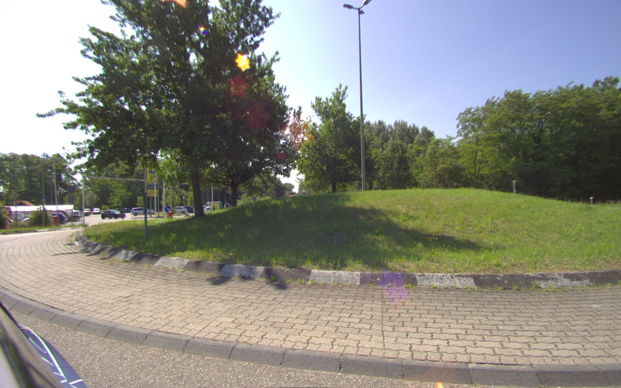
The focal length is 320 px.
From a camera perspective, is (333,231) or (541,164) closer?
(333,231)

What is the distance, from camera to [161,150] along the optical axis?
1025 cm

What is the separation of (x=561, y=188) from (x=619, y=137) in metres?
10.2

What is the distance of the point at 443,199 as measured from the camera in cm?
1102

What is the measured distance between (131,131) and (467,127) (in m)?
41.6

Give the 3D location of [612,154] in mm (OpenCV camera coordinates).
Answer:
(40414, -4939, 42458)

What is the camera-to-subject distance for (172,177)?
18795 mm

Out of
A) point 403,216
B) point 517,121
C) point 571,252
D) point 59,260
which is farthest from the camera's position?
point 517,121

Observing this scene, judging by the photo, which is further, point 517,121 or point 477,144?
point 477,144

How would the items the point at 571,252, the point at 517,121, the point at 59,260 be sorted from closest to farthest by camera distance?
the point at 571,252, the point at 59,260, the point at 517,121

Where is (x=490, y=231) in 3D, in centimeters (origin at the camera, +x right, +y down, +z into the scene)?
(454, 92, 793)

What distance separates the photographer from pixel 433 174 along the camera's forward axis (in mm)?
34520

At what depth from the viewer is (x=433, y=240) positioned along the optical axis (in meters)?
7.52

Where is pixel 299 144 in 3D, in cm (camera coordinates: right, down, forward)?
(-45, -337, 2308)

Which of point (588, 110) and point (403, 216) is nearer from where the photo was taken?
point (403, 216)

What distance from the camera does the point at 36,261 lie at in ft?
22.6

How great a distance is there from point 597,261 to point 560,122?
40130 millimetres

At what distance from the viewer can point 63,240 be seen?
404 inches

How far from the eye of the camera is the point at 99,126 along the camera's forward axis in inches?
392

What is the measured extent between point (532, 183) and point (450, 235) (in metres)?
39.1

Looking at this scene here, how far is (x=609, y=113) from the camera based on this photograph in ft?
117

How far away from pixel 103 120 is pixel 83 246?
4.06m

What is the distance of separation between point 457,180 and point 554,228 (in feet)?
89.9
